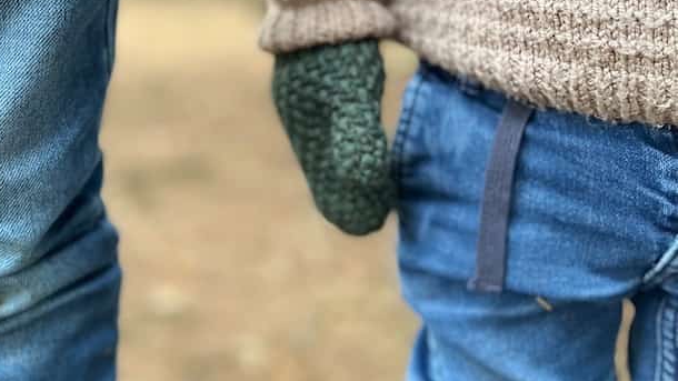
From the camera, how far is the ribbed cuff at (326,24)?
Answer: Close to 850mm.
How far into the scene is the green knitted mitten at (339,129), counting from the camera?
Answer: The depth is 833mm.
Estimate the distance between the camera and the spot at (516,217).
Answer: About 812mm.
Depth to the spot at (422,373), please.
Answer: I'd estimate 889mm.
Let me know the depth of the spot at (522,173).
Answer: It's about 809mm away.
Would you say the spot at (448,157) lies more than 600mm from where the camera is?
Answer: Yes
